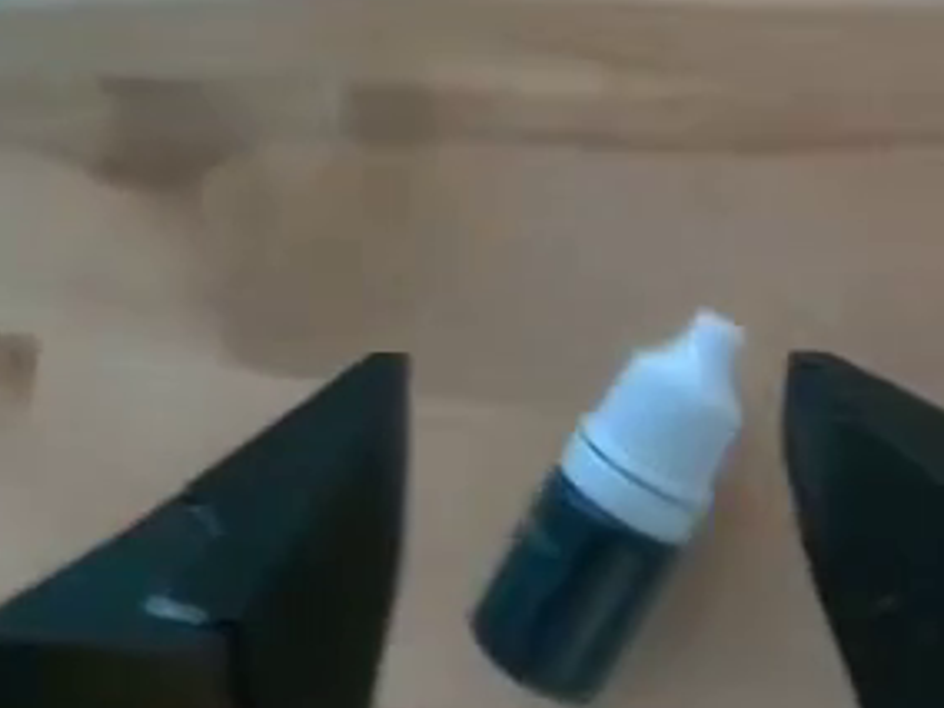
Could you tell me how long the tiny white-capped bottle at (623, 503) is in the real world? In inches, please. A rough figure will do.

Roughly 2 inches.

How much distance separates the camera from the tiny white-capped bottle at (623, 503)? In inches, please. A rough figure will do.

Roughly 5 inches.

